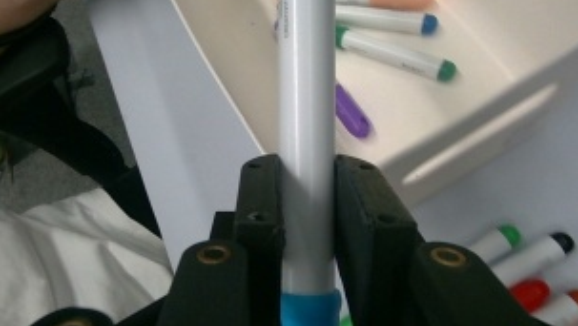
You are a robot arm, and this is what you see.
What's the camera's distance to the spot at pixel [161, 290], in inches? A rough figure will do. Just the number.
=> 16
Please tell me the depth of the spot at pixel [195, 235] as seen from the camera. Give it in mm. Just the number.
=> 347
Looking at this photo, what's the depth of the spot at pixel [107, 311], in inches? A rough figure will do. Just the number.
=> 16
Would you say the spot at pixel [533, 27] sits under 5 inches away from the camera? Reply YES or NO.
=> NO
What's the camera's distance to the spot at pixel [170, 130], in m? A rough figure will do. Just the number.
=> 0.38
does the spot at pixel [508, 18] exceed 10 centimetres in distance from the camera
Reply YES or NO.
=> YES
